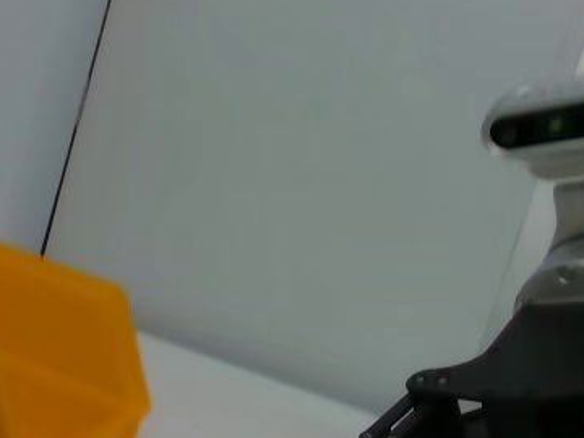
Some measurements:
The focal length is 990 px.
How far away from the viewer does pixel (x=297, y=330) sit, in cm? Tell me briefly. Seen from the camera, pixel (x=297, y=330) lies at a depth of 87.8 centimetres.
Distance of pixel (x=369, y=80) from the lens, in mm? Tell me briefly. In camera coordinates, pixel (x=369, y=80) has a depth of 842 millimetres.
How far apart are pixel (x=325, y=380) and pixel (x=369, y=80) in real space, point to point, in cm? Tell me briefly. The distance from pixel (x=325, y=380) to pixel (x=369, y=80) is 26.5 centimetres.
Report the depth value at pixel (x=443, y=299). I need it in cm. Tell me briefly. From the lens, pixel (x=443, y=299) is about 84.9 centimetres away.
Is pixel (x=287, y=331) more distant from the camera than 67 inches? no
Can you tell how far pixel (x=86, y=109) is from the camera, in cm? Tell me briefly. Pixel (x=86, y=109) sits 89.4 centimetres from the camera.
